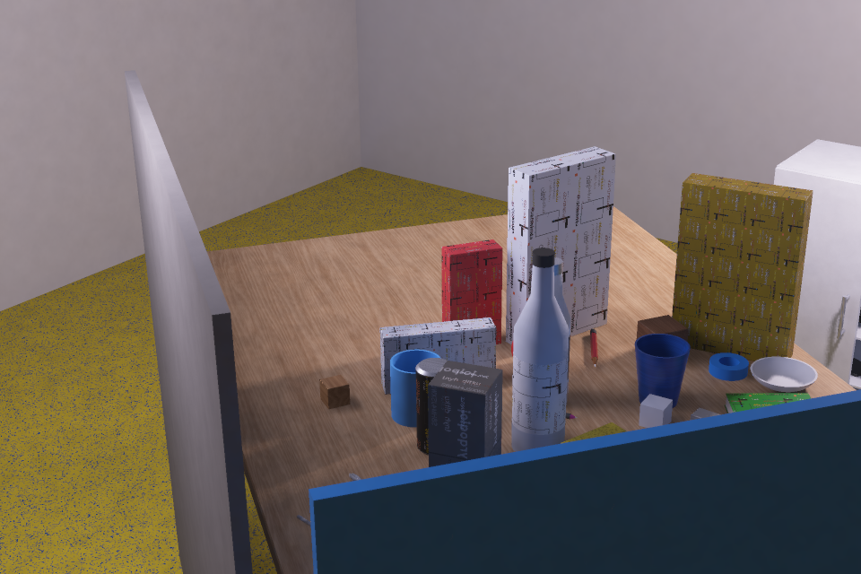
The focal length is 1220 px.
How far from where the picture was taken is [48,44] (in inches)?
149.89

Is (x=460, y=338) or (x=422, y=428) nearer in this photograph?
(x=422, y=428)

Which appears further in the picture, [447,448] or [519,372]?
[519,372]

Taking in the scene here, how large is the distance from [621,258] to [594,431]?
72.6 centimetres

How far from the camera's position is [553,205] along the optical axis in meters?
1.946

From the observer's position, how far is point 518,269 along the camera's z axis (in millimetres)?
1976

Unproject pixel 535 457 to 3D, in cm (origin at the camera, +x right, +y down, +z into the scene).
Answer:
(10.2, 16.6, 118.2)

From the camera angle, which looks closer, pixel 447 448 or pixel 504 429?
pixel 447 448

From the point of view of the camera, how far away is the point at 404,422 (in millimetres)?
1805

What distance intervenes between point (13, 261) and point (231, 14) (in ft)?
3.939

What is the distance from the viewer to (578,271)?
2.031 m

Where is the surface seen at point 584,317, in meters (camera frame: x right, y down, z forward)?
(0.262, 0.053, 2.077)

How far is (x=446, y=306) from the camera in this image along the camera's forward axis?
200.8cm

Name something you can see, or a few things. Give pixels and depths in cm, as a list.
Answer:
- cup (661, 365): 180.0 cm
- box (740, 265): 193.3 cm

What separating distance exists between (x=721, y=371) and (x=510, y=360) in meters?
0.336

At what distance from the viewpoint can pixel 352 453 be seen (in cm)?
174.0

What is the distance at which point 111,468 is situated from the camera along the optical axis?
3.046 meters

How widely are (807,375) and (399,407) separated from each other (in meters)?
0.650
